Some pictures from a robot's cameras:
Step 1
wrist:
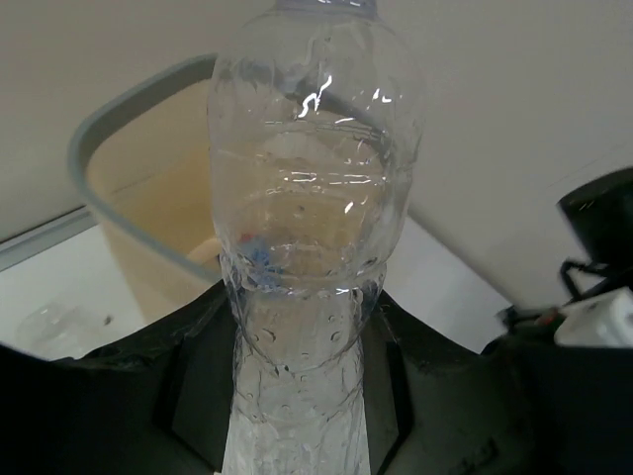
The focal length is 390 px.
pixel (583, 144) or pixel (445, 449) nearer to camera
pixel (445, 449)

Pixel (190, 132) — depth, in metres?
0.43

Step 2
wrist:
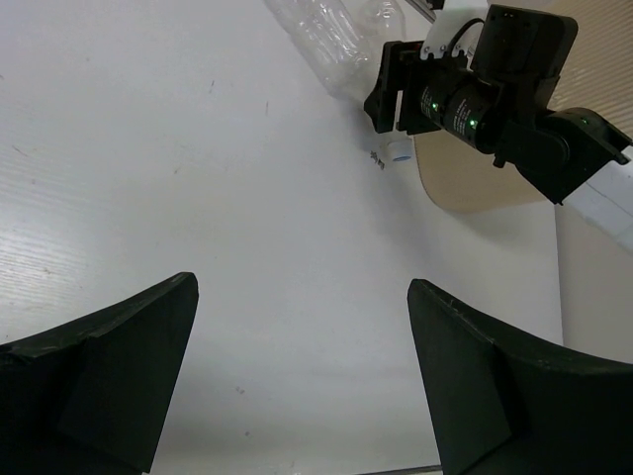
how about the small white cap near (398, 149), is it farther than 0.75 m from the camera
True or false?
False

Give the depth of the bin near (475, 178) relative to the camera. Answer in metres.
0.52

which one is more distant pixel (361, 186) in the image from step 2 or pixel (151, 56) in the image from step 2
pixel (361, 186) in the image from step 2

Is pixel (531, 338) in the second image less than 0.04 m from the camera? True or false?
False

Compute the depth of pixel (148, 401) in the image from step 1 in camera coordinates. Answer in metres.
0.06

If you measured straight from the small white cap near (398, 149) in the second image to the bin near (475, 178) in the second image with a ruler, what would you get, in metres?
0.11

